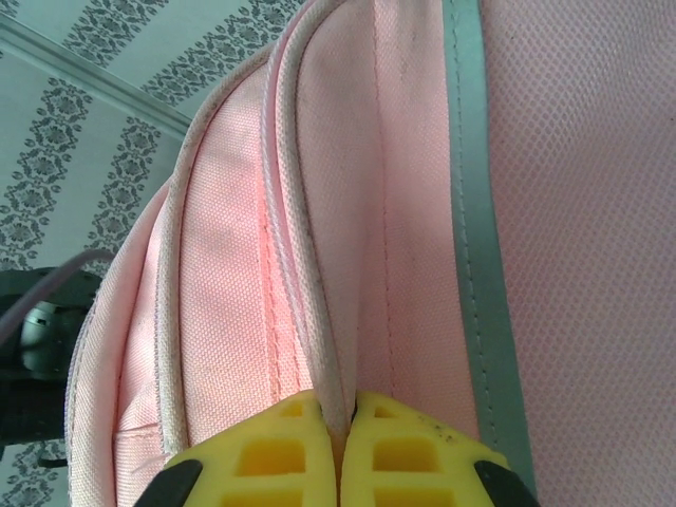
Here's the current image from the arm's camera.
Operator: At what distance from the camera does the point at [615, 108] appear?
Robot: Estimated at 0.106 m.
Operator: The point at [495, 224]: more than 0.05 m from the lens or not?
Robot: yes
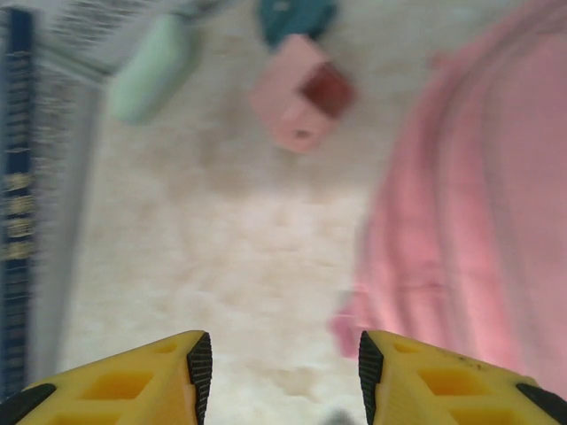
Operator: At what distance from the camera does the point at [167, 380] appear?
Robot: Estimated at 0.066 m.
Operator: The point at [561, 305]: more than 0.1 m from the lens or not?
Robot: yes
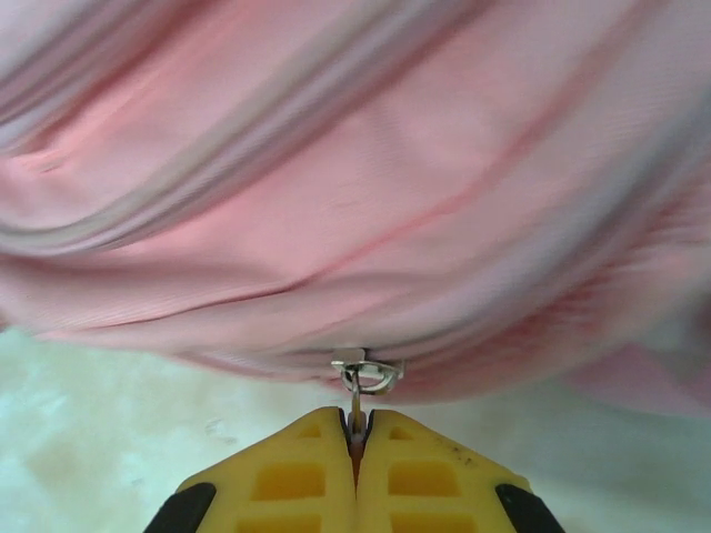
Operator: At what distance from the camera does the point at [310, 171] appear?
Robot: Estimated at 0.103 m.
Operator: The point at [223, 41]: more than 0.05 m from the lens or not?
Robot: yes
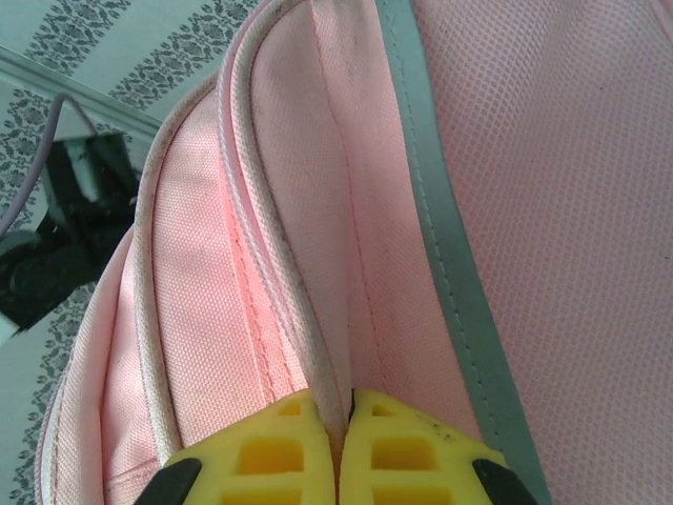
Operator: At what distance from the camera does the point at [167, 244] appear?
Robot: Estimated at 0.120 m.
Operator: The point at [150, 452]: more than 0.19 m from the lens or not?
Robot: no
